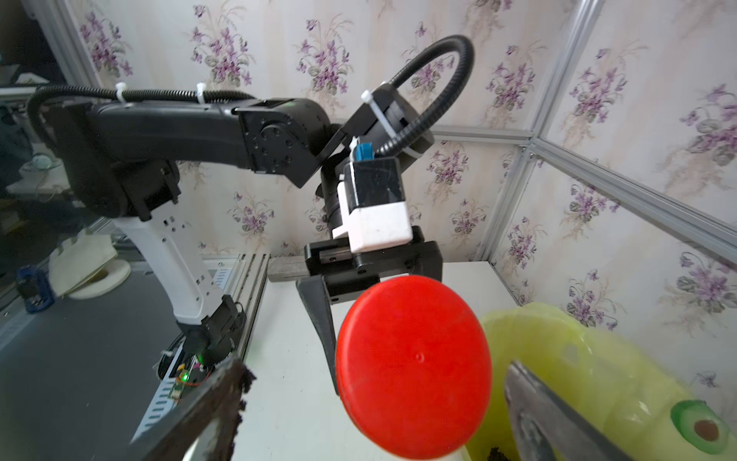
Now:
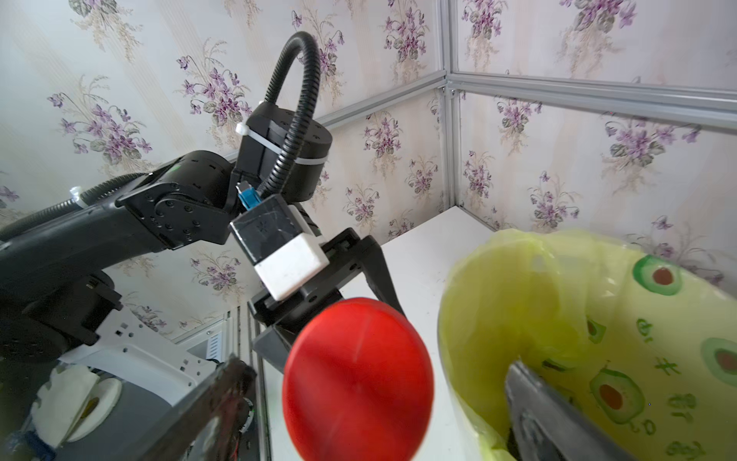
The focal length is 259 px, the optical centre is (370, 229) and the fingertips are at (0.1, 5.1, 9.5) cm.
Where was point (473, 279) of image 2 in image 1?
[500, 336]
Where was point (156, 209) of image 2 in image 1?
[262, 131]
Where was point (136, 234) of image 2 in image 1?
[233, 144]
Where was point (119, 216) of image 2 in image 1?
[229, 123]
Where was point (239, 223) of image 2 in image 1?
[358, 166]
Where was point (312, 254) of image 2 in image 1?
[406, 223]
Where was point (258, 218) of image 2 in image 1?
[374, 170]
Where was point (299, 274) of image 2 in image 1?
[389, 235]
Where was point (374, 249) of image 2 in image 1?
[435, 256]
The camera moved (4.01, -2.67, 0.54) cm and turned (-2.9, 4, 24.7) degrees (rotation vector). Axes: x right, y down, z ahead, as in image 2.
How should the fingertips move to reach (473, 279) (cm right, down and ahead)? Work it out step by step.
Same point in image 1: (500, 336)
Lens distortion: small, but non-square pixels can throw off triangulation
Depth by eye: about 31.9 cm
Right of the camera: about 12.6 cm
Down from the camera: about 5.8 cm
From the fingertips = (right, down, depth) - fingertips = (12.6, 5.8, 31.9) - (0.1, 5.1, 9.5) = (12.5, 0.7, 22.4) cm
Between the fingers? no
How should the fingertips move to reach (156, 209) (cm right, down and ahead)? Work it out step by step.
Same point in image 1: (262, 131)
Lens distortion: small, but non-square pixels can throw off triangulation
Depth by eye: about 21.9 cm
Right of the camera: about -18.3 cm
Down from the camera: about -1.6 cm
From the fingertips = (right, down, depth) - fingertips = (-18.3, -1.6, 21.9) - (0.1, 5.1, 9.5) = (-18.4, -6.7, 12.4) cm
Between the fingers? no
